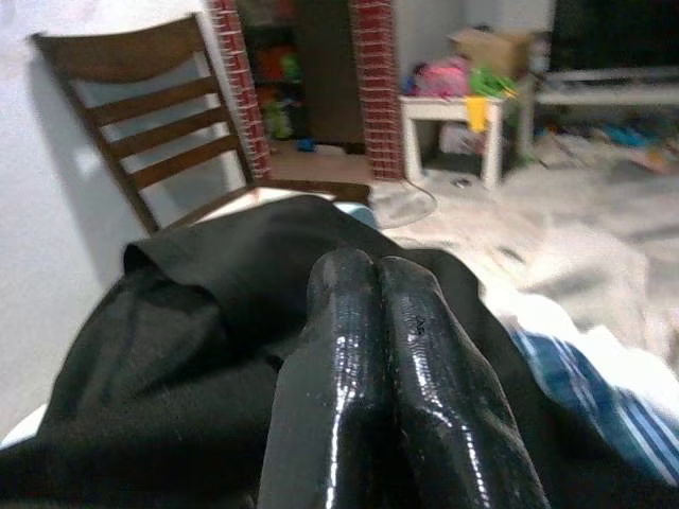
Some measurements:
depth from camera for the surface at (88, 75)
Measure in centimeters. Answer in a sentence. The distance between the lens and the surface at (88, 75) is 90.2 cm.
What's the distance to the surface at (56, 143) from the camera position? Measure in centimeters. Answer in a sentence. The range from the camera to the surface at (56, 143) is 88.2 cm.
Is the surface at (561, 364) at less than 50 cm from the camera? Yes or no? Yes
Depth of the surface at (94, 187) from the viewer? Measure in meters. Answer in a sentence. The camera sees the surface at (94, 187) at a depth of 0.948 m.
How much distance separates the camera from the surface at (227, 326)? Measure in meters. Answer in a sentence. From the viewpoint of this photo, the surface at (227, 326) is 0.173 m away.
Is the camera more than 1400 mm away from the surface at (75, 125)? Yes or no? No
